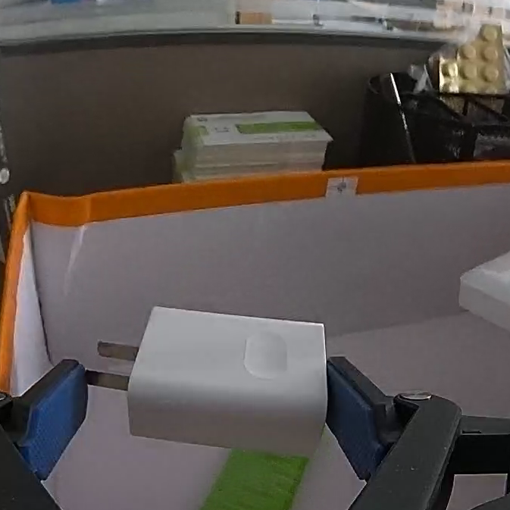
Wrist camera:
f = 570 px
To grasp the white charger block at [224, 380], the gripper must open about 4.8 cm.
